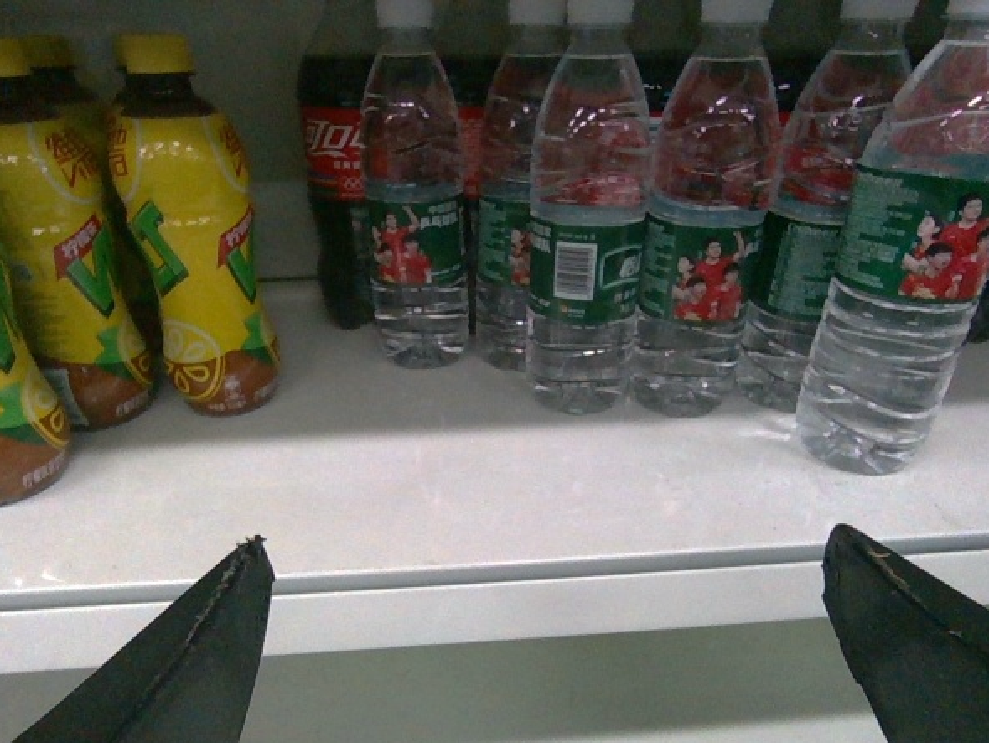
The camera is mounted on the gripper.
**Question:** In this wrist-cam shot, is the green label at (916, 242) on the left or the right side of the fingers?
**Answer:** Right for the green label at (916, 242).

